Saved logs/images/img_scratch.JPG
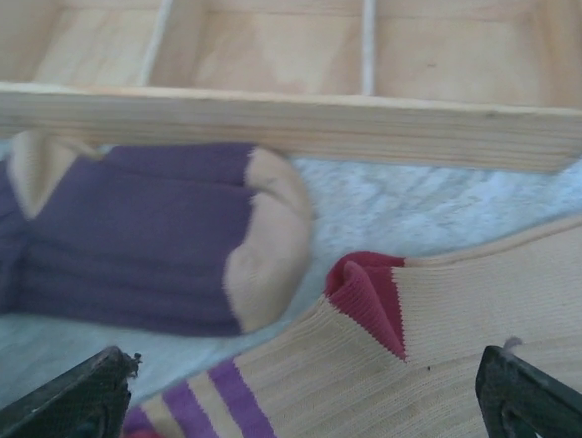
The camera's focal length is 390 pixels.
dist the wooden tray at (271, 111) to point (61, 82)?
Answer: 16.2 centimeters
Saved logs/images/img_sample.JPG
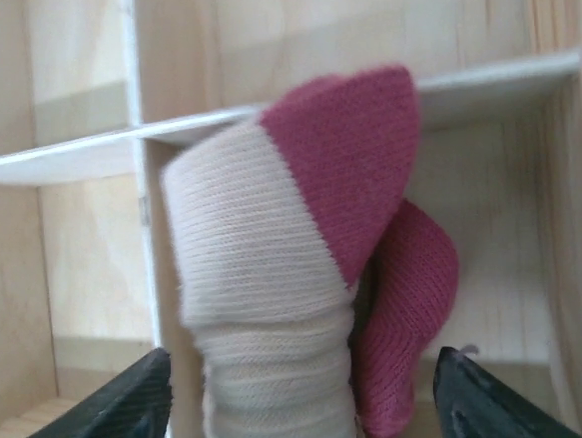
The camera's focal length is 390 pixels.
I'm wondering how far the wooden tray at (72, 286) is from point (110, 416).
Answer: 14.6 centimeters
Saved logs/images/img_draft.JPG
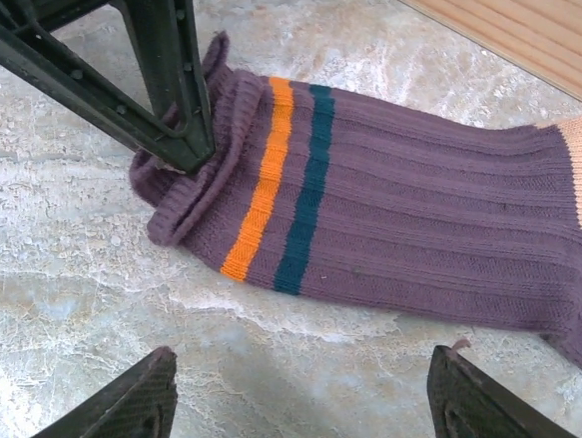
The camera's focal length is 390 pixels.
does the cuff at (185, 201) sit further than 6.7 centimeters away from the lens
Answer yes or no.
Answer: Yes
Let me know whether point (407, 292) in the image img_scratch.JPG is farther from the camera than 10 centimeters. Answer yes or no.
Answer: Yes
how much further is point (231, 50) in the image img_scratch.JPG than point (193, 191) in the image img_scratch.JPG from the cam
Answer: 5.1 centimeters
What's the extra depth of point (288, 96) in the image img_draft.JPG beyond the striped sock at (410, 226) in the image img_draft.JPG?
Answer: 2.6 centimeters
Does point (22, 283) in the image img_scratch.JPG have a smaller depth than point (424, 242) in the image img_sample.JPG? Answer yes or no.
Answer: No
